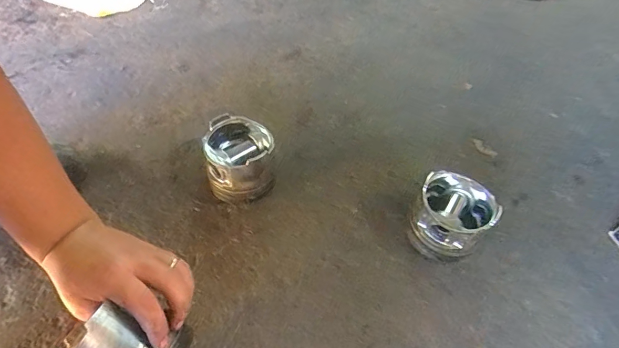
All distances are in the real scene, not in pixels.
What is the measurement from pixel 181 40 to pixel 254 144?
0.390m

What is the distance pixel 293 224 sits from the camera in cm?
55.1

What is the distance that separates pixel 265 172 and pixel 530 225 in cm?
39.4

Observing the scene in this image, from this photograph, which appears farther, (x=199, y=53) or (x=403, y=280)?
(x=199, y=53)

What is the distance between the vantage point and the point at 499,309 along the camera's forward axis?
1.635 ft

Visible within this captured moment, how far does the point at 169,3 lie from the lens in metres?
0.900

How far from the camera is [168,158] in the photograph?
1.999ft

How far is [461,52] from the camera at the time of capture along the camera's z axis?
0.925 metres

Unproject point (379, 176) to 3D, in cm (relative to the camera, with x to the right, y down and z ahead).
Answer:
(10.8, 0.4, 62.6)

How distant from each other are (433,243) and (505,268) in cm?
11.1

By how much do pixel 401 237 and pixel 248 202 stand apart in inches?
8.49

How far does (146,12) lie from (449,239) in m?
0.778

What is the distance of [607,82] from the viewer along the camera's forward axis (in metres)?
0.812

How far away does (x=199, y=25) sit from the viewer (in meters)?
0.857

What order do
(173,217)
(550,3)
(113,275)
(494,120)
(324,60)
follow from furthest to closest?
(550,3) → (324,60) → (494,120) → (173,217) → (113,275)

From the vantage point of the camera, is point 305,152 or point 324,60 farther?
point 324,60

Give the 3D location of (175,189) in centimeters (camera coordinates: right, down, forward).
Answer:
(-18.9, 2.2, 57.2)

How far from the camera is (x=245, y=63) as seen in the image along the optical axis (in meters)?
0.783

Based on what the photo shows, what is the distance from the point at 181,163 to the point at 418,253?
363 mm

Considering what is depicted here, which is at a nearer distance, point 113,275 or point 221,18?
point 113,275

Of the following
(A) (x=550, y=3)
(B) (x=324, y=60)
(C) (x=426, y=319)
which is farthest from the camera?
(A) (x=550, y=3)

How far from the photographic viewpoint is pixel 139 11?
0.879 m

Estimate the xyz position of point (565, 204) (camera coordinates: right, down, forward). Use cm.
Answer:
(39.2, 4.6, 62.0)
